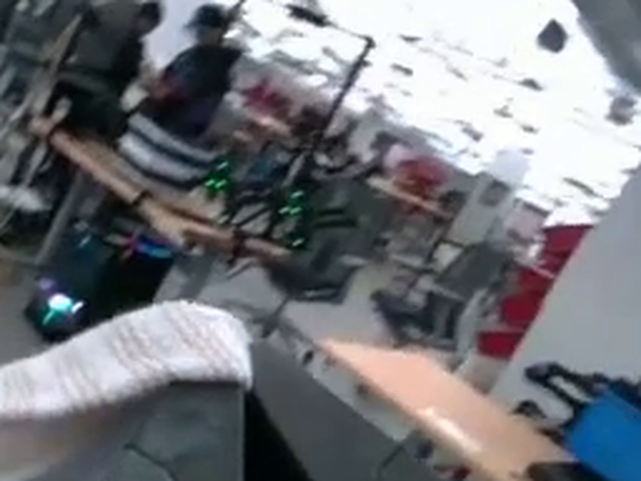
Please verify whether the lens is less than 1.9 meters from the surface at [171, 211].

No.

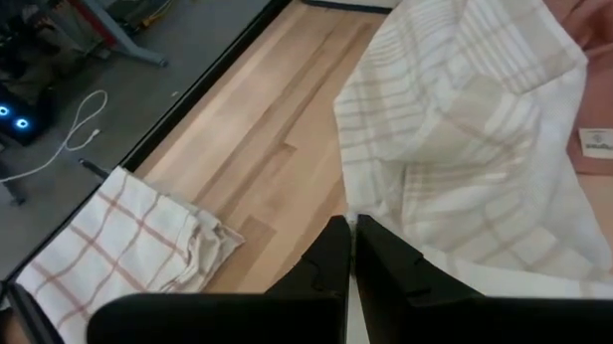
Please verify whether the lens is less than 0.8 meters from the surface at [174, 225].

Yes.

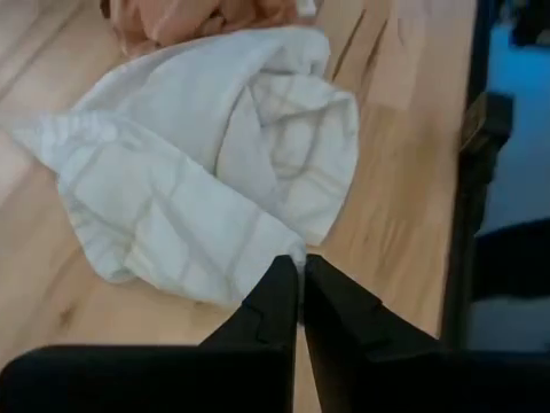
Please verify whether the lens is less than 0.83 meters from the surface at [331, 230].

Yes.

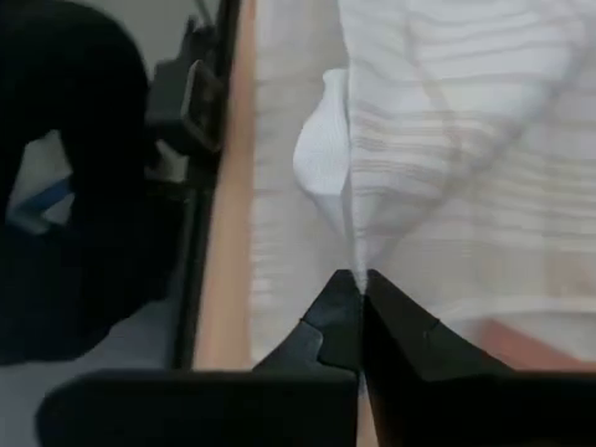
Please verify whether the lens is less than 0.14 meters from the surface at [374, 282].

Yes.

